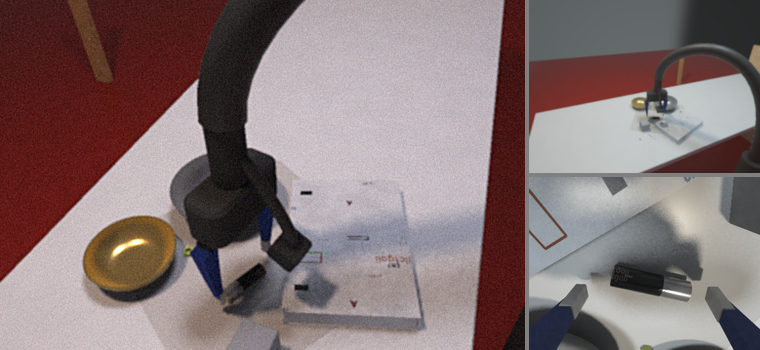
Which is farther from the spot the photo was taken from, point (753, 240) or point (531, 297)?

point (531, 297)

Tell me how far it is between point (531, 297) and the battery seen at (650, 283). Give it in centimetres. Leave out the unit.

12.0

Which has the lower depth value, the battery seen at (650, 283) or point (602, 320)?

battery seen at (650, 283)

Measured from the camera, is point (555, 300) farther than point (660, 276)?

Yes

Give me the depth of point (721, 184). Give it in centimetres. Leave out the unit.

9.4

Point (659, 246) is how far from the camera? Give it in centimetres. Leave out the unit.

11.4

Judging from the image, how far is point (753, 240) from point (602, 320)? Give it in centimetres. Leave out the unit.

15.7

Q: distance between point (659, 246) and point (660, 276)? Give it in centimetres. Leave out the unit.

2.4

